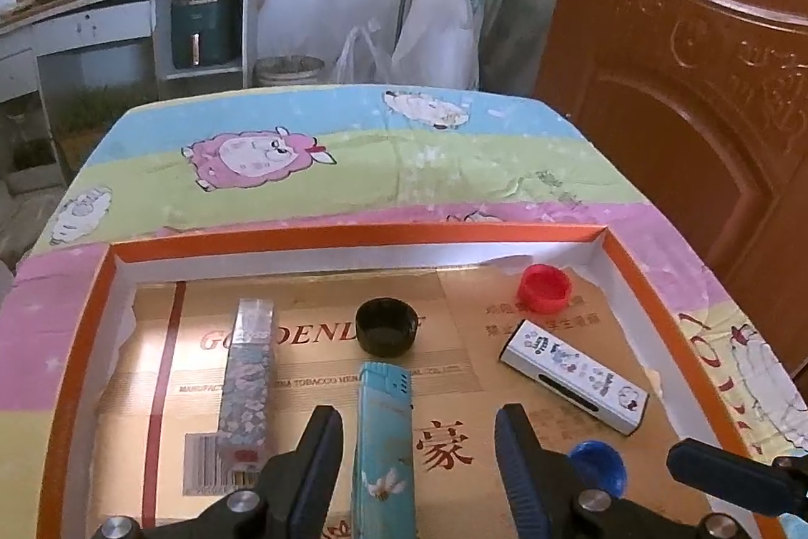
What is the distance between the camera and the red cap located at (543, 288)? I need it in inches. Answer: 9.9 inches, roughly.
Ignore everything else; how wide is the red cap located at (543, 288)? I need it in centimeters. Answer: About 3.0 centimeters across.
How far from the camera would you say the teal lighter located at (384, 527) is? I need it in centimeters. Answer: The camera is 14.0 centimeters from the teal lighter located at (384, 527).
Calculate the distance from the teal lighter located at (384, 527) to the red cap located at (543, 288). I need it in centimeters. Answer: Roughly 16.5 centimeters in a straight line.
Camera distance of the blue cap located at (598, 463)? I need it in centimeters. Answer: Roughly 17.1 centimeters from the viewpoint.
